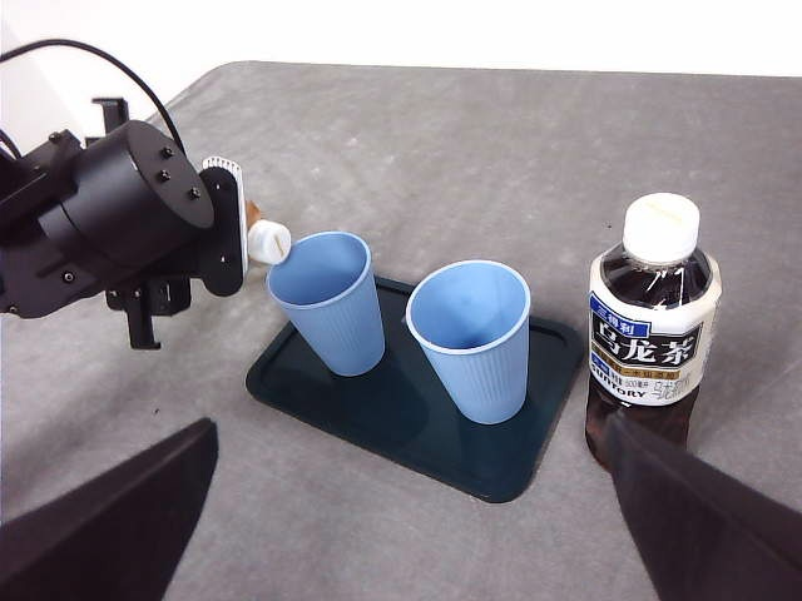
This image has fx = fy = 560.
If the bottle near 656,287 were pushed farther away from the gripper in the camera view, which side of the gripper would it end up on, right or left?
right

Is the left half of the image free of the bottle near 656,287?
yes

